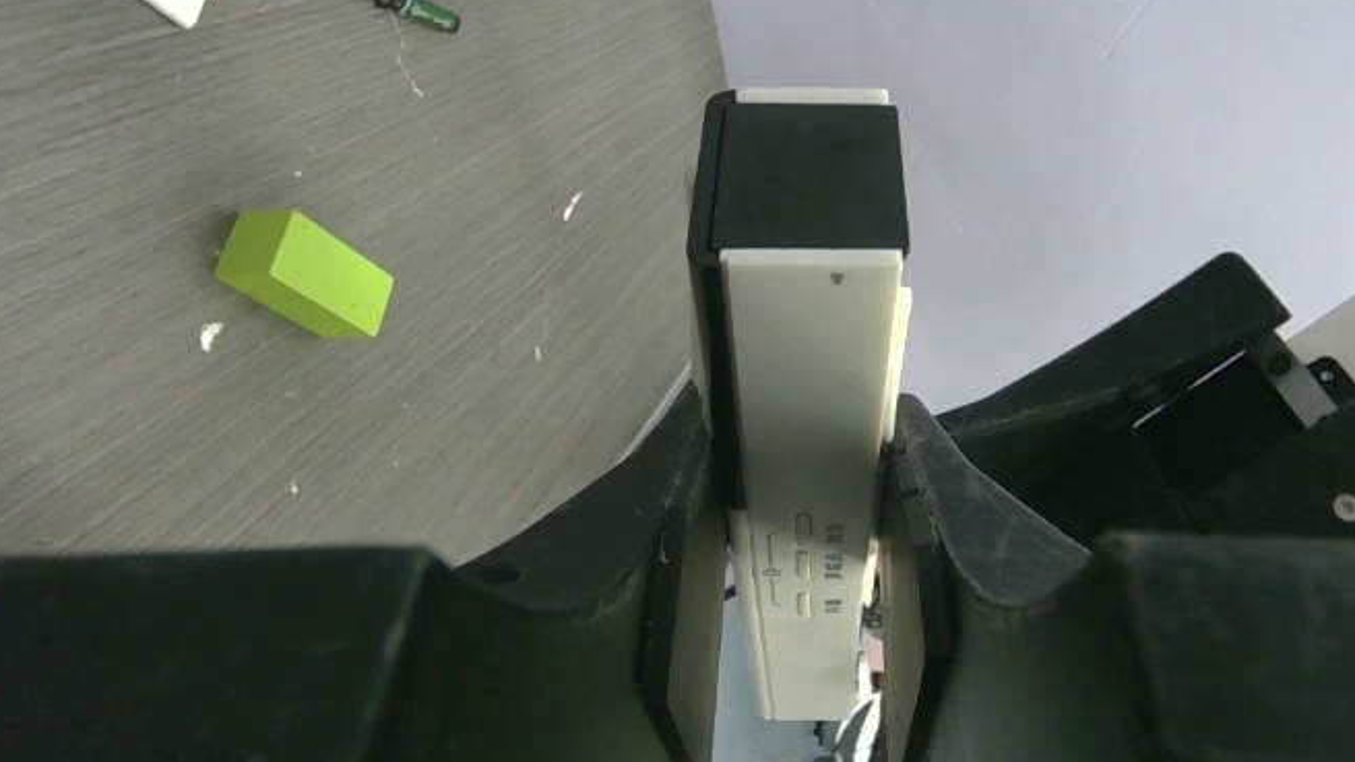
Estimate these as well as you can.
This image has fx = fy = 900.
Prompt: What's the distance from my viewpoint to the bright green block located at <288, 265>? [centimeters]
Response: 28.7 cm

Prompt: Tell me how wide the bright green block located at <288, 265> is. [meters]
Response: 0.032 m

